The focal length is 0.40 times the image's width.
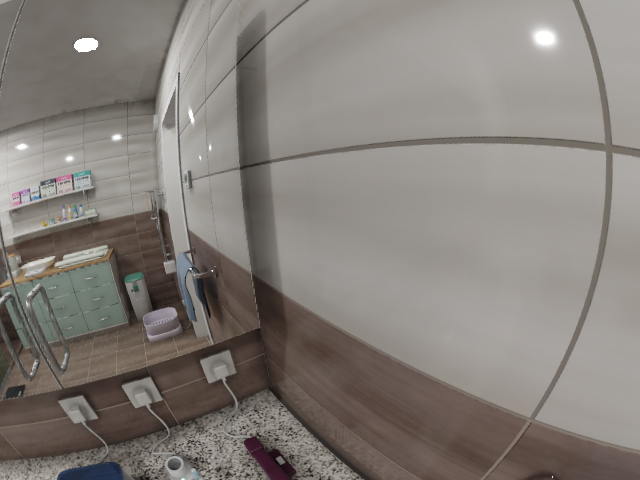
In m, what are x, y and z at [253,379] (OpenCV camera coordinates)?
(-0.194, 0.407, 0.658)

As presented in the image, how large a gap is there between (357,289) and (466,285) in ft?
0.476

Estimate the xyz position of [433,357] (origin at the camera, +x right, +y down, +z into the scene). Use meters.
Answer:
(0.124, 0.128, 0.242)

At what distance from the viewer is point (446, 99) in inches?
7.06

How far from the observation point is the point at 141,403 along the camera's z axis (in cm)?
41.8

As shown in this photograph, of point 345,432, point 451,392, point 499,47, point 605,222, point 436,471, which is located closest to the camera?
point 605,222

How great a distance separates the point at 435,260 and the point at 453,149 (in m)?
0.103

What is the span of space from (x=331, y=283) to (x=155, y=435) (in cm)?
67.2

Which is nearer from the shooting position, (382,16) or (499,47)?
(499,47)

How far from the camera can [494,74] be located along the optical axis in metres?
0.139

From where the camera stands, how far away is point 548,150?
12.5 centimetres

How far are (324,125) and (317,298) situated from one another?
9.99 inches

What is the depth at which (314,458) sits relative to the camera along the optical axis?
45.1 cm

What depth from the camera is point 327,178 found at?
32.1 centimetres

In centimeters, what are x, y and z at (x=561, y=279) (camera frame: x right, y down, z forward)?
(18.3, 3.0, 13.3)

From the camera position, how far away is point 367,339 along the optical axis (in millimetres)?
322

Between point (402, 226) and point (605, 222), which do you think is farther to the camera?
point (402, 226)

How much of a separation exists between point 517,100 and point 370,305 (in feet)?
0.880

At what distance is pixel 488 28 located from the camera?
0.125 metres

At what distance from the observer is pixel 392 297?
0.276 m

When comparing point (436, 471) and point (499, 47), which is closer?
point (499, 47)

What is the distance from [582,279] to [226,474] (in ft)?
2.324

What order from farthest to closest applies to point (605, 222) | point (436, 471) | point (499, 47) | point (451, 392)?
1. point (436, 471)
2. point (451, 392)
3. point (499, 47)
4. point (605, 222)
